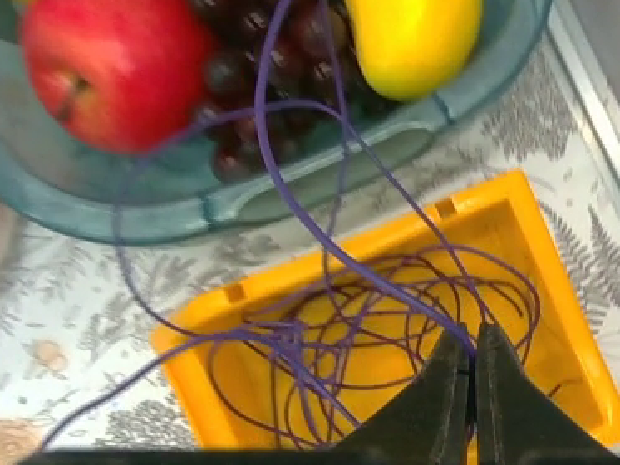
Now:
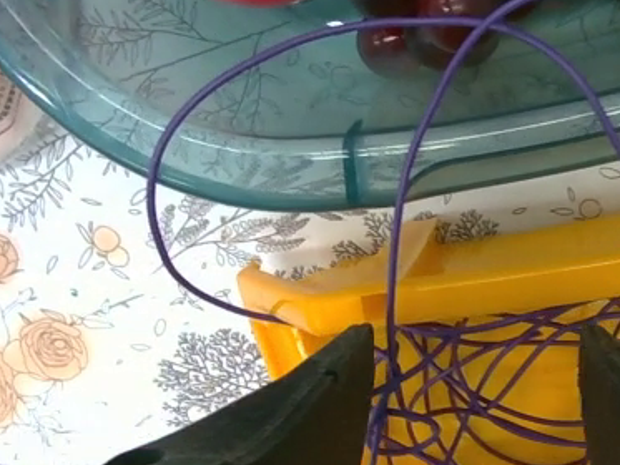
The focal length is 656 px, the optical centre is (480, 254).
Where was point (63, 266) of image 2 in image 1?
[13, 380]
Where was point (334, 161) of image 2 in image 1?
[198, 206]
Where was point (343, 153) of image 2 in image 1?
[202, 201]
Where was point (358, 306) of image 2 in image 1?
[225, 295]
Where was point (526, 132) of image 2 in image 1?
[300, 168]
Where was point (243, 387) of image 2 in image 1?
[165, 446]
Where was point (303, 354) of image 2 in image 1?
[201, 369]
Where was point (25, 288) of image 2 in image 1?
out of view
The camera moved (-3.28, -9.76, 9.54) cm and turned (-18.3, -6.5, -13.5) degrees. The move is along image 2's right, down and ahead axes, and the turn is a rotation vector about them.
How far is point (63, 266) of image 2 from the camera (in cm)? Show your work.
Match in image 1: (13, 380)
Lens distortion: too large to triangulate
Depth ≈ 24.0 cm
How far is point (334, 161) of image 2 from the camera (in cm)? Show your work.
Match in image 1: (198, 206)
Lens distortion: small
With the camera's turn undone = (198, 206) rotated by (18.3, 6.5, 13.5) degrees = (306, -71)
Parallax in y = -71 − 161 = -232 px
Pixels from centre = -71 − 254 = -325 px
Depth = (focal length × move down − pixels from centre × move ahead) ÷ parallax = (656 × (-9.76) − (-325) × 9.54) ÷ (-232) = (-6402.56 − (-3100.5)) ÷ (-232) = -3302.06 ÷ (-232) = 14.2 cm
